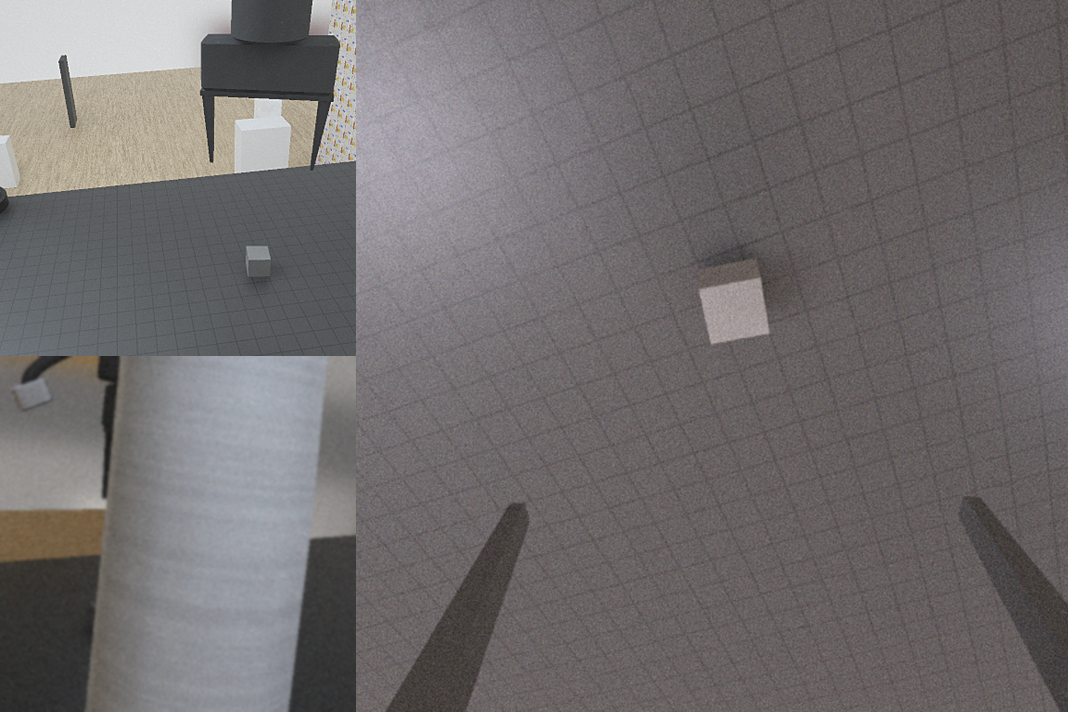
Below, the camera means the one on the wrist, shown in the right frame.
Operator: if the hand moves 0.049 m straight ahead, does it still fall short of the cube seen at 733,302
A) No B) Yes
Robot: B) Yes
